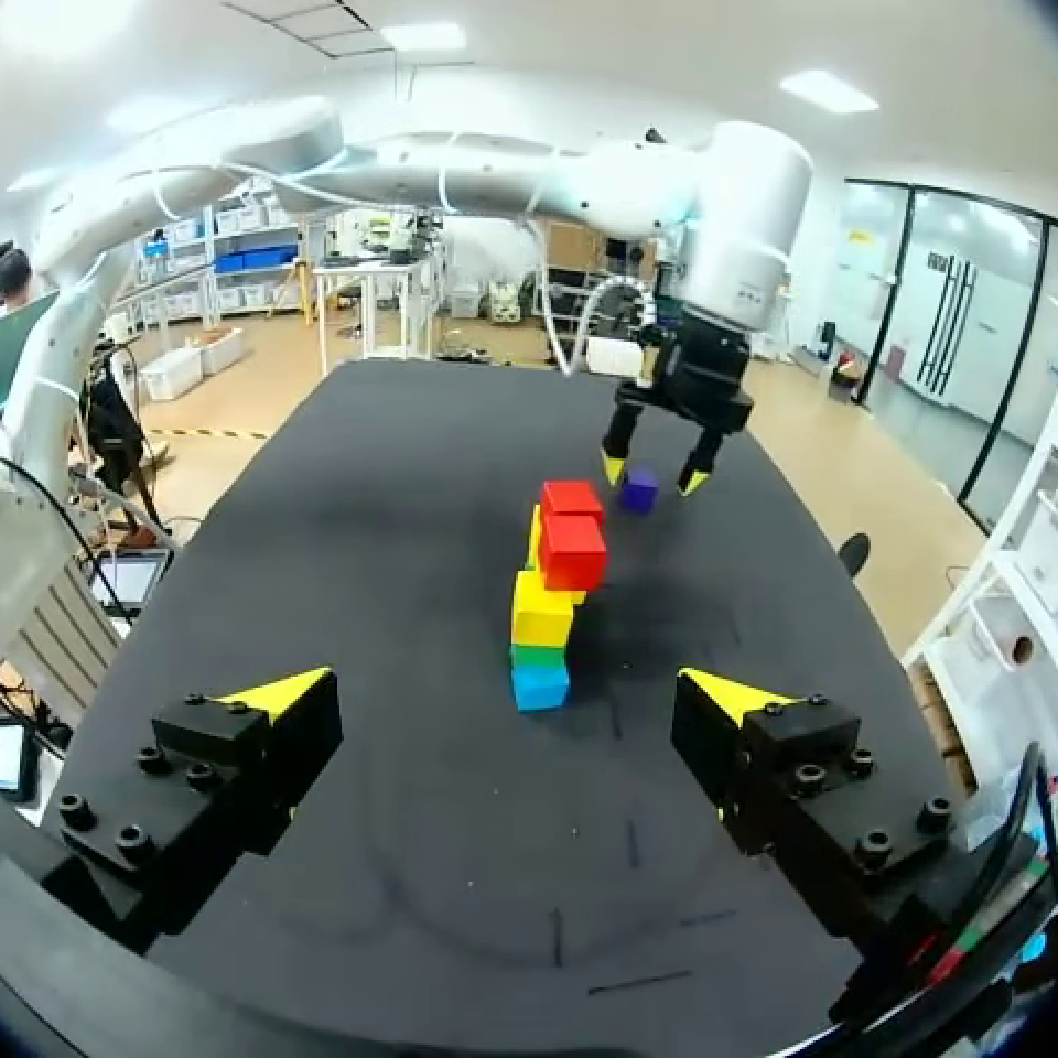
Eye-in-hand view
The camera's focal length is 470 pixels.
- Determine the physical width of the yellow cube at (541, 622).
- ~31 millimetres.
- How much jaw opening does the red cube at (569, 545) require?
- ~33 millimetres.
- Distance of the purple cube at (638, 483) relative to the yellow cube at (541, 622)?
- ~254 millimetres.
- Is it the purple cube at (638, 483) or the blue cube at (541, 684) that's closer to the camera?
- The blue cube.
